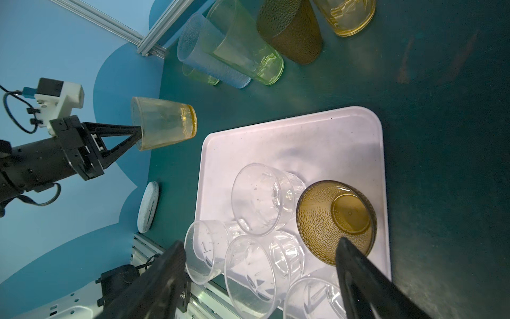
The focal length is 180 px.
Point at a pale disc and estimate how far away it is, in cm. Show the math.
Location: (149, 206)
Edge pixels: (140, 232), (155, 182)
Apparent span = sqrt((155 - 140)^2 + (232 - 182)^2) = 52 px
Real span: about 16.2 cm
Depth = focal length * real span / apparent span = 180 * 16.2 / 52 = 56.1 cm
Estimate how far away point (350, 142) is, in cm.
24.6
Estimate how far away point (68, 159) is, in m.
0.24
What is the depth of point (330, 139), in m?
0.26
